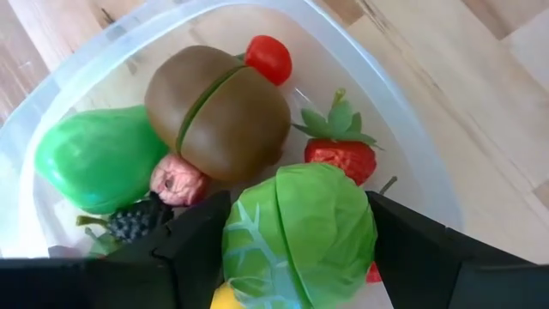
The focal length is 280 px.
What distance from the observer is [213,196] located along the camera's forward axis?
0.10m

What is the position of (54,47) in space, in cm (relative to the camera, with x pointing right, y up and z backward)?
(-14.3, 7.0, -17.6)

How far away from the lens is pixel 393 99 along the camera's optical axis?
5.77 inches

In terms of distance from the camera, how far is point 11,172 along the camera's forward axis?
6.74 inches

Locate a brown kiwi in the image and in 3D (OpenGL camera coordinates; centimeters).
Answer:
[218, 112], at (-2.3, 1.8, -10.8)

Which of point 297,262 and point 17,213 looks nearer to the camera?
point 297,262

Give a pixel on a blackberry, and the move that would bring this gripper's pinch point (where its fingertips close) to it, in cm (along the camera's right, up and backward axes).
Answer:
[136,221], offset (-7.0, -0.8, -0.9)

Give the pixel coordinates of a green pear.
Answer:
(94, 159)

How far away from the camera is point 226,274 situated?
84mm

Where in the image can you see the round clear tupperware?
(403,129)

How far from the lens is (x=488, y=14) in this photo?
0.473 ft

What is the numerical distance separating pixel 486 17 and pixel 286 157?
5.04 inches

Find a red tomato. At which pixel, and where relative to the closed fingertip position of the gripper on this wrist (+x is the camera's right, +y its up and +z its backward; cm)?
(268, 58), offset (-1.4, 6.5, -2.1)

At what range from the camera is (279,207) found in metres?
0.08

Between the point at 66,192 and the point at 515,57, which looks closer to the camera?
the point at 66,192

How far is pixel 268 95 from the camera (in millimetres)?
115

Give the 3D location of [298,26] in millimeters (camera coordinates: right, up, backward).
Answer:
(12, 74, -157)

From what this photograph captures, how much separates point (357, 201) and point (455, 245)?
0.03m

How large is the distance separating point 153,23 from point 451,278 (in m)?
0.19

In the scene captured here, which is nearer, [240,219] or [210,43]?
[240,219]

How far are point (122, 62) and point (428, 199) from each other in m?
0.19

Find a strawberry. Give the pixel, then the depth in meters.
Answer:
(344,154), 0.120 meters

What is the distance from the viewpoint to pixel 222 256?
8.7 centimetres
